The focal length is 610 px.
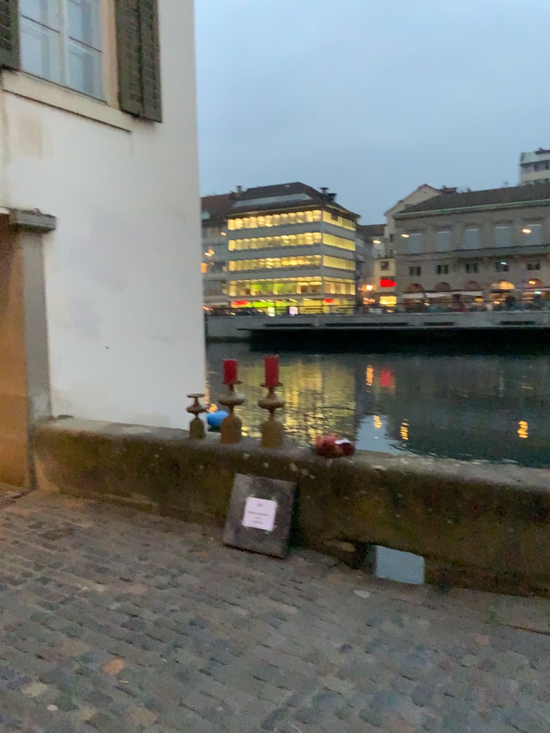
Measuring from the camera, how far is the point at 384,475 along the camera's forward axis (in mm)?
3512

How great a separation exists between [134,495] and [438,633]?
97.3 inches

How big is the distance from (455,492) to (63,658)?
2.08 m

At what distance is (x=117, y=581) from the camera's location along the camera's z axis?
3.28 m

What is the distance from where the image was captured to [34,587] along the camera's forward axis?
10.5 ft

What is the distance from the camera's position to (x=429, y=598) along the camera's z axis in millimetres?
3133

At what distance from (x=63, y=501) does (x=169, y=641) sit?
230 centimetres

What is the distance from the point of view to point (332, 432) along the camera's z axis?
3.93m

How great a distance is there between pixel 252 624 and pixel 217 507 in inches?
52.2

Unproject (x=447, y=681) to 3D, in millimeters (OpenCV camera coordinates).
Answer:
(673, 1256, 2357)

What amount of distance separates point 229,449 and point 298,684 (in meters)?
1.93

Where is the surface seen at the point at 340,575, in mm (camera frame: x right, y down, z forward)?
(380, 1231, 3436)

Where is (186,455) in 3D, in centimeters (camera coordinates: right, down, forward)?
(-62, 68, 426)

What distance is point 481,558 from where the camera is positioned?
3.25m

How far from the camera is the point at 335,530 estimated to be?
3.68 metres

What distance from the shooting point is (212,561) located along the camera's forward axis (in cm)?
361

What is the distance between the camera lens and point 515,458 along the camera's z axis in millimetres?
3502
